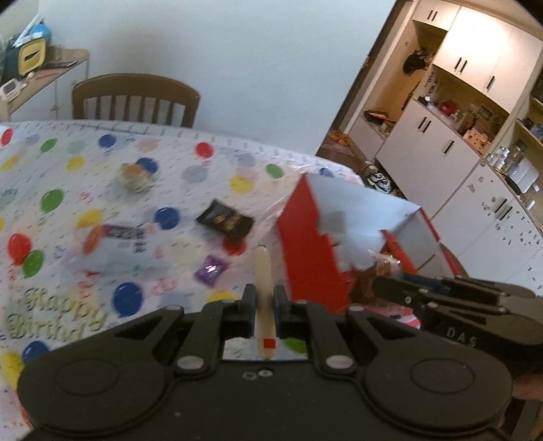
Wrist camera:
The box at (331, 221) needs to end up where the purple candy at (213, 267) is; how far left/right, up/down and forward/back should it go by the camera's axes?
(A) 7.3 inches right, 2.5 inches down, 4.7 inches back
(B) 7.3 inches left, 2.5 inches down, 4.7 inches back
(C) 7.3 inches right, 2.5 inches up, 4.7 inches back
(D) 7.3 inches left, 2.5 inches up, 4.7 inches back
B
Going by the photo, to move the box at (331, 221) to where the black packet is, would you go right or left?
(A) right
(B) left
B
